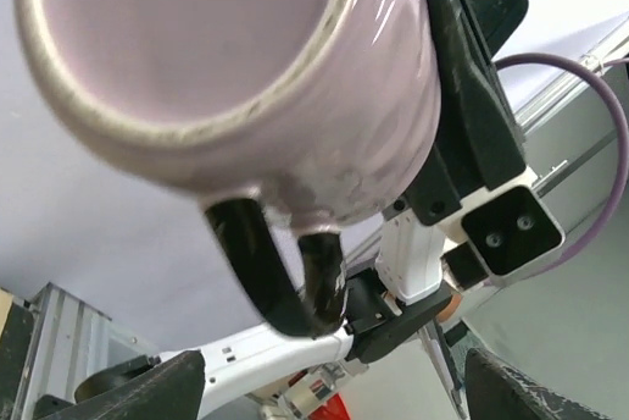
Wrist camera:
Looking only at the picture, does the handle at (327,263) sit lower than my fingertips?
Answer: no
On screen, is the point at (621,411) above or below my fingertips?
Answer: below
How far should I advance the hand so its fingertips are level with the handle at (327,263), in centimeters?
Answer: 2.0
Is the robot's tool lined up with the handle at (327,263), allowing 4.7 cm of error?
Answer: yes
